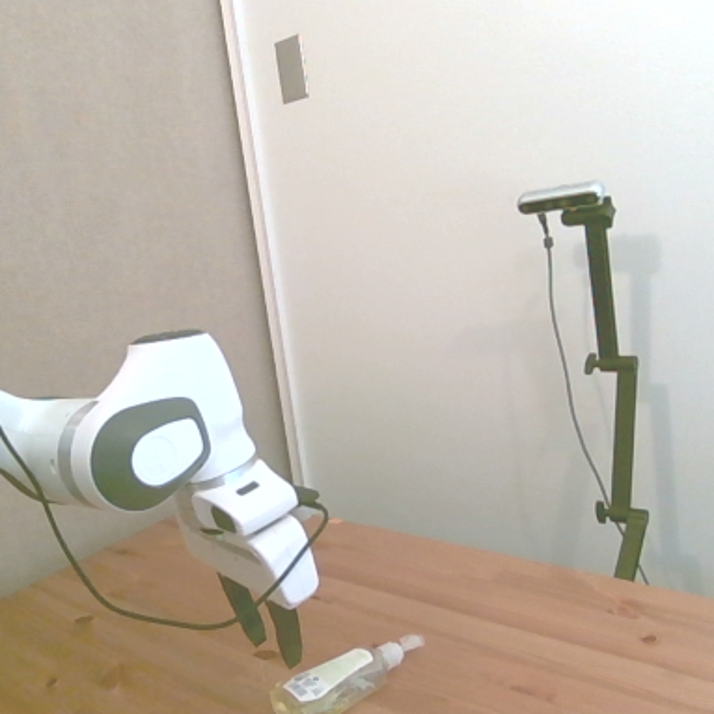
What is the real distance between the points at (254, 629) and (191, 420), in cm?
28.2
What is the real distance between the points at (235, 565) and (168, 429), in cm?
18.4
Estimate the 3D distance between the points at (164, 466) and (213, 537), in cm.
16.6
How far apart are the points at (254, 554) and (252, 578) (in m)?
0.03
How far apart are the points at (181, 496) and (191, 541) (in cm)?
12.4
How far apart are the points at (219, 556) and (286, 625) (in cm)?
9.5
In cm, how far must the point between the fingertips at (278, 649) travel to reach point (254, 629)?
3.4
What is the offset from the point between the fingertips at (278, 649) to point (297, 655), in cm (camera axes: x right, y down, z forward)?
2.1, -0.4, -3.0
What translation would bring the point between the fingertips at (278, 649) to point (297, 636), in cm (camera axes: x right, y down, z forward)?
2.1, -2.5, -3.7
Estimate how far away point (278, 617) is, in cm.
70.7
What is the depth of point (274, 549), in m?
0.64
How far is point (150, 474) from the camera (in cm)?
58.4
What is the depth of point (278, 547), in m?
0.64
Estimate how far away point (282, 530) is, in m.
0.65
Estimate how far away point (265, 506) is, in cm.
64.0
